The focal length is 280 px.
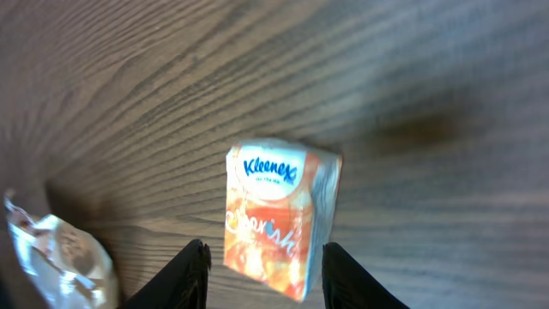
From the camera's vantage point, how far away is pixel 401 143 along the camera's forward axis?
12.9 cm

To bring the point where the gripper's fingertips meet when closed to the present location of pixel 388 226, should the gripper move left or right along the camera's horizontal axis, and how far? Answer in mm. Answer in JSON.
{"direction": "right", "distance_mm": 58}

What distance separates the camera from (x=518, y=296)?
0.393ft

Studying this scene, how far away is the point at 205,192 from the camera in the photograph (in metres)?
0.189

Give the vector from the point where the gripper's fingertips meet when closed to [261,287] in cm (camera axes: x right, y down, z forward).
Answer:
(-0.7, 5.4, 8.8)

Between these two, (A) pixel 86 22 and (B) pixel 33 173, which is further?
(B) pixel 33 173

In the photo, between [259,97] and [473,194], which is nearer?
[473,194]

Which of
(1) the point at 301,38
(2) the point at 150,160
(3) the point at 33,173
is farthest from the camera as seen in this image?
(3) the point at 33,173

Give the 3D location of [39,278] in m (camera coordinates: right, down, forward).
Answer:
(-0.188, 0.101, 0.223)

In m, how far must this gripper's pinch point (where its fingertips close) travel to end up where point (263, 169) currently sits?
0.045

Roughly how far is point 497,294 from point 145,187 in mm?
223

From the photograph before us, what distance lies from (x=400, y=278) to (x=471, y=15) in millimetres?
123

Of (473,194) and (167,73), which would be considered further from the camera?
(167,73)

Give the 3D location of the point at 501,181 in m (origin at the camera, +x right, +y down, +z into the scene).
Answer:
(0.096, 0.012, 0.115)

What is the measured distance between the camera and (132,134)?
0.693 ft

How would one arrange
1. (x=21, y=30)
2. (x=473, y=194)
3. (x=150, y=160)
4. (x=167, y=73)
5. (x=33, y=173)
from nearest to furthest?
1. (x=473, y=194)
2. (x=167, y=73)
3. (x=150, y=160)
4. (x=21, y=30)
5. (x=33, y=173)

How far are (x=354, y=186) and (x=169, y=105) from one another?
131mm

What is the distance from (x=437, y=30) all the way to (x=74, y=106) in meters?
0.270

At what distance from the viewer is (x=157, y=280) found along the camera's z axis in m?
0.065

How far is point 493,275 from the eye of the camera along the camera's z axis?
0.402ft

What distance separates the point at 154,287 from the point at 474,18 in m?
0.143

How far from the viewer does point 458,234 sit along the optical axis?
0.126 meters

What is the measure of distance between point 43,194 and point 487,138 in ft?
1.249

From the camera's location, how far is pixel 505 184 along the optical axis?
0.115 metres

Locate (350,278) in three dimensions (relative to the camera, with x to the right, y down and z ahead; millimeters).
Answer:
(19, 30, 66)

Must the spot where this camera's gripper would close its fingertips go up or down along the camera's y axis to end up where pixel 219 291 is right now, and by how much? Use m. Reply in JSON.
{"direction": "down", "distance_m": 0.066}

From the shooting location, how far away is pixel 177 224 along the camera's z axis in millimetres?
208
